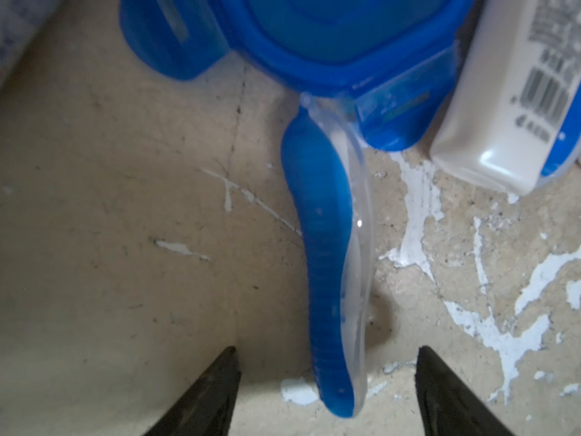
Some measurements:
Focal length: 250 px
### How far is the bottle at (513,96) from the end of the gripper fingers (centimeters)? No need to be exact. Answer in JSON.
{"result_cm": 10}

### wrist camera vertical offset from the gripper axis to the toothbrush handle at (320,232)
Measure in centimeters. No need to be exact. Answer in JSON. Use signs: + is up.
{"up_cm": 5}

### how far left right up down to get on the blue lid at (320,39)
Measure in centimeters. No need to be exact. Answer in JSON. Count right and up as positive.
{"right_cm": 0, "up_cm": 10}

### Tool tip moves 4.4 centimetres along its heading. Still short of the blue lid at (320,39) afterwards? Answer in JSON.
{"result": false}

